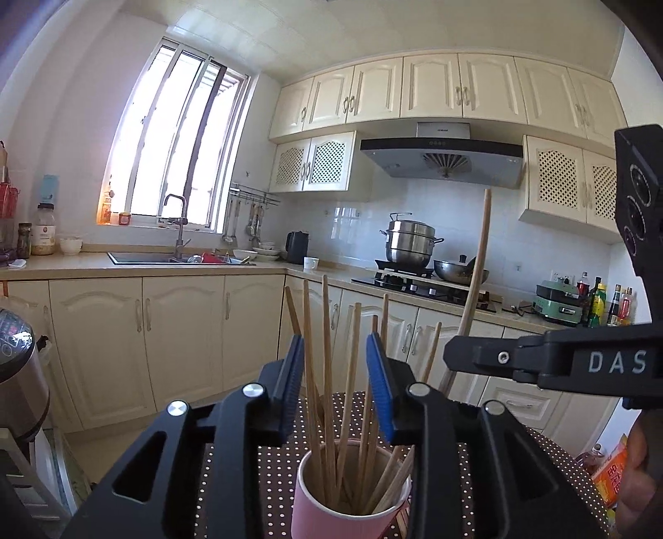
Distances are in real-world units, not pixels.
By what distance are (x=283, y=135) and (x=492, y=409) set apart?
1.997 metres

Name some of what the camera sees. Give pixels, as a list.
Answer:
- pink cup (331, 497)

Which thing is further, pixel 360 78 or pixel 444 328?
pixel 360 78

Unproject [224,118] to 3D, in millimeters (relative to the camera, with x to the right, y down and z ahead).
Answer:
(-822, -1209, 1531)

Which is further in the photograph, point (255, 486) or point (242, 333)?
point (242, 333)

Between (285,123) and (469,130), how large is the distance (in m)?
1.310

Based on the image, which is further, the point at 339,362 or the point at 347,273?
the point at 347,273

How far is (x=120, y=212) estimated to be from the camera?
104.2 centimetres

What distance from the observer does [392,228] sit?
4.363ft

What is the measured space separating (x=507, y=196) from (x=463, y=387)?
1.127m

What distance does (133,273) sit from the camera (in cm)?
73.2

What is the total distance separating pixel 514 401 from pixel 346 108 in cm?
184.3

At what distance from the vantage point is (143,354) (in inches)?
31.23

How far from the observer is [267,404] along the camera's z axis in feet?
0.253

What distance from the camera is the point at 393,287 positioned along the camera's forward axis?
1255mm

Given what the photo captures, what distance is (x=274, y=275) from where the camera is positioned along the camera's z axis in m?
1.378

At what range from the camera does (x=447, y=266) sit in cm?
114.7

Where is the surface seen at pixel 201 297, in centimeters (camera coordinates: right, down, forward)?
(-57.7, 8.5, 101.3)
